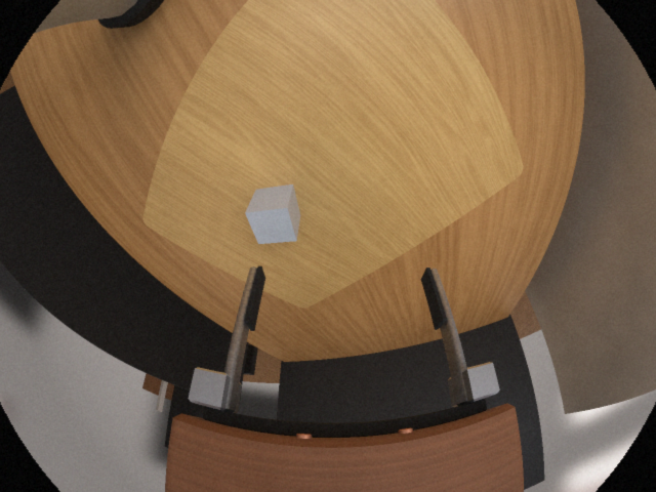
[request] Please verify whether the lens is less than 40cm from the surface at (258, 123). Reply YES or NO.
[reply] YES.
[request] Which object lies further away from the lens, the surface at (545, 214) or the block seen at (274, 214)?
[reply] surface at (545, 214)
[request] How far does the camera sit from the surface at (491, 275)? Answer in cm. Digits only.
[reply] 33.2
